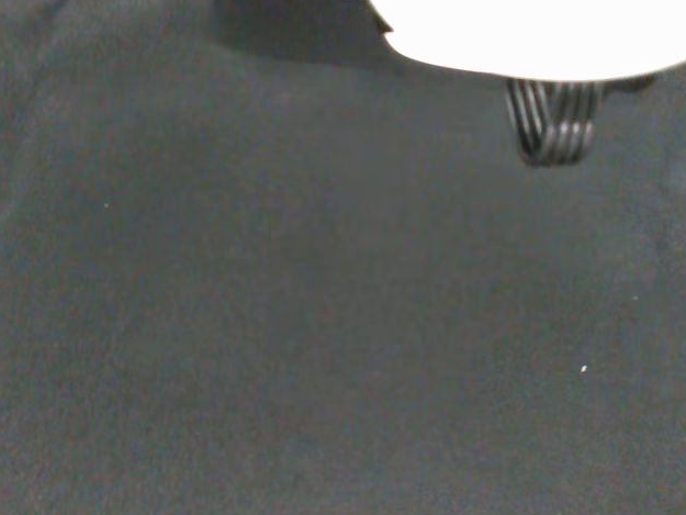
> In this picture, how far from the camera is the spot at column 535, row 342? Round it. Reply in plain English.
Its depth is about 9 inches.
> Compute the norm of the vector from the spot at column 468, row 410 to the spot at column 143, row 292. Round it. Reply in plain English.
It comes to 5 inches.
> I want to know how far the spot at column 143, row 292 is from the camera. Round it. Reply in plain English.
9 inches.
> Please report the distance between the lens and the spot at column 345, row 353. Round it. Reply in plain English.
The spot at column 345, row 353 sits about 9 inches away.
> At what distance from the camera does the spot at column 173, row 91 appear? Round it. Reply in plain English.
10 inches from the camera.
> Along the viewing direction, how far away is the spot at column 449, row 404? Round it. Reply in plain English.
Somewhere near 9 inches.
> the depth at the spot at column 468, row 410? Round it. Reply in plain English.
9 inches.
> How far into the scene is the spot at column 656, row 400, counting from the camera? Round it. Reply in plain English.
About 9 inches.
